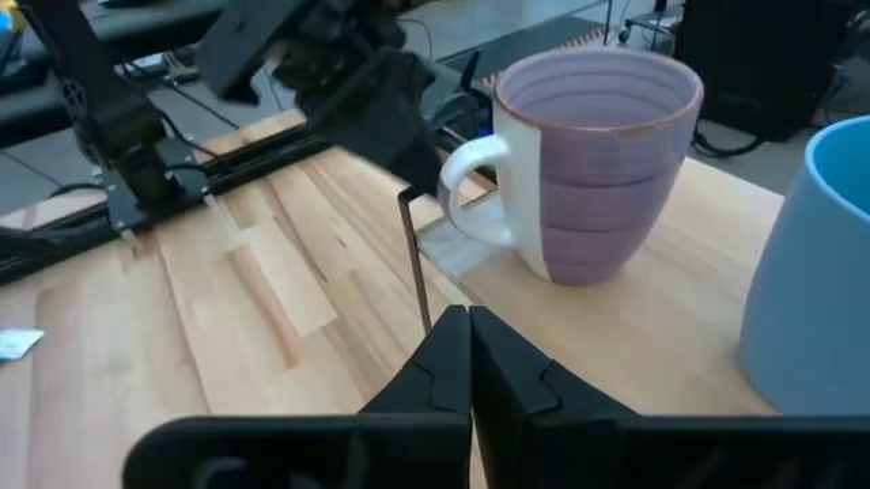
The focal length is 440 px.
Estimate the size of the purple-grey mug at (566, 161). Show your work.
Physical size ≈ 11.4 cm
Edge pixels: (517, 252), (628, 49)
Size in the image = √((628 − 517)² + (252 − 49)²) = 231 px
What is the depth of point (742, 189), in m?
0.284
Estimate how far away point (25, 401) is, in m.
0.404
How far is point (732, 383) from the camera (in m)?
0.193
